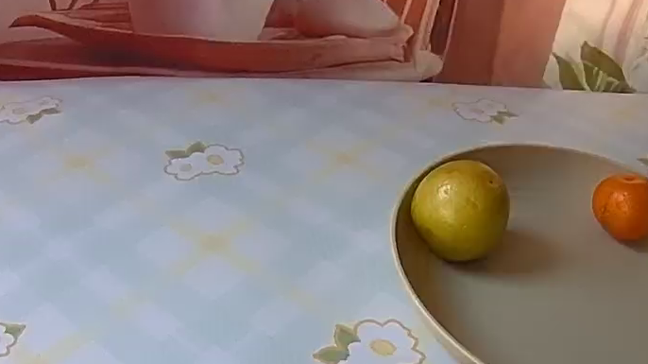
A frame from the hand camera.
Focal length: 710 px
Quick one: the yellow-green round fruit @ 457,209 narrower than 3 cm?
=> No.
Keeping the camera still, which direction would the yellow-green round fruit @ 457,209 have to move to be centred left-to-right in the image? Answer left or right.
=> Left.
